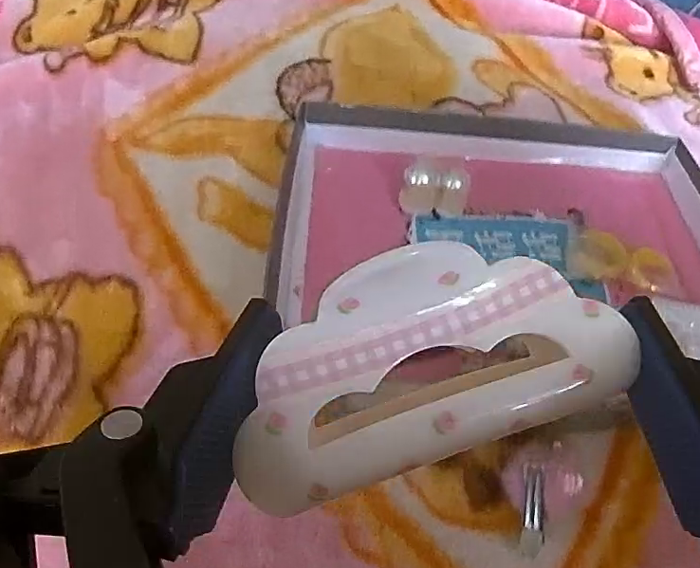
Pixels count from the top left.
Camera distance of the spot at (571, 336)? Report lengths in centimeters. Answer in a sentence.
Seen from the camera, the spot at (571, 336) lies at a depth of 10.0 centimetres.
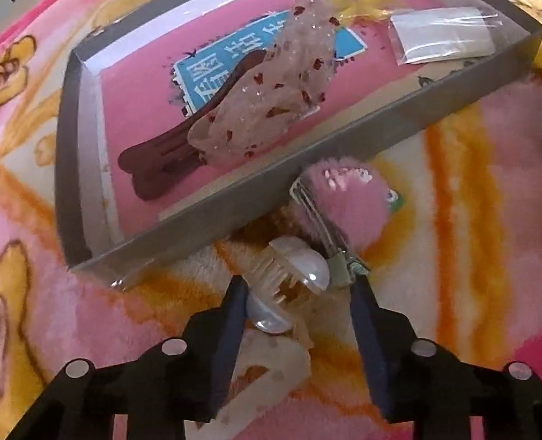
Camera distance of the spot at (243, 350)? Report lengths in centimeters. Answer in a sentence.
Seen from the camera, the spot at (243, 350) lies at a depth of 11.3 centimetres.
